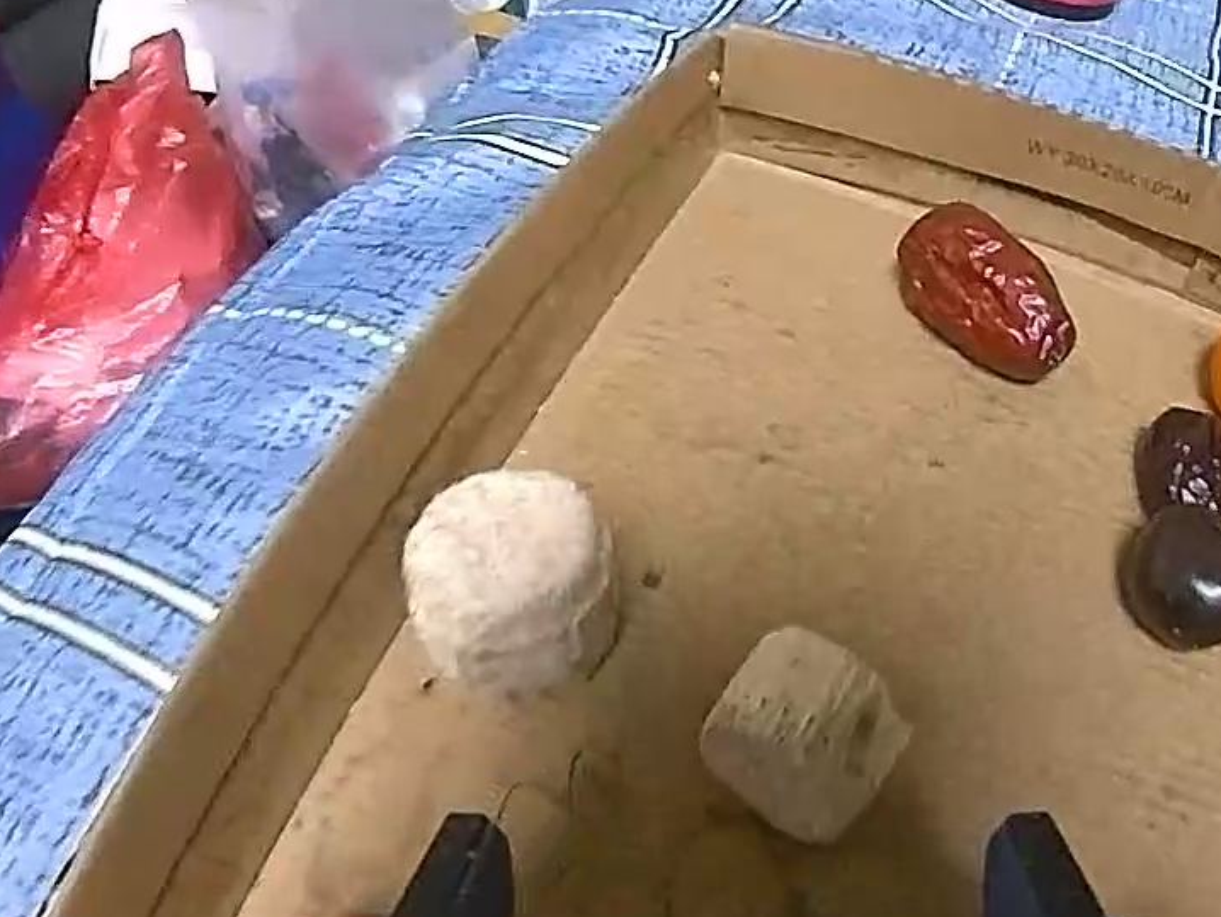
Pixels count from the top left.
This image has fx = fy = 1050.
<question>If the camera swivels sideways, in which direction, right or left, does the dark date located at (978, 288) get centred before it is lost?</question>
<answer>right</answer>
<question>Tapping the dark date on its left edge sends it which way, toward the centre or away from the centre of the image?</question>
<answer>away from the centre</answer>
